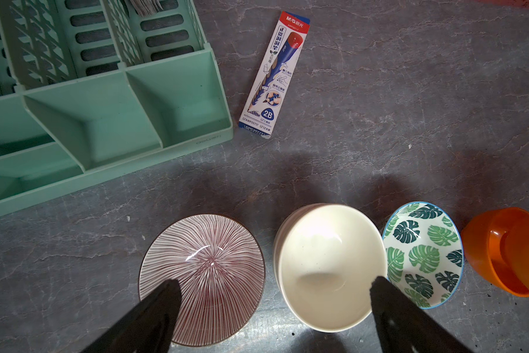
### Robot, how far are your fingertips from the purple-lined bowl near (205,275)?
0.164 m.

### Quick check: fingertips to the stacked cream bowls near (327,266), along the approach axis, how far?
0.108 m.

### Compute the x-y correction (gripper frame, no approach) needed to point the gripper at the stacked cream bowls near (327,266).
Right 0.066 m, down 0.117 m.

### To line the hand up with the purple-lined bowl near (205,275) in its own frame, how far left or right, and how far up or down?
Left 0.079 m, down 0.110 m.

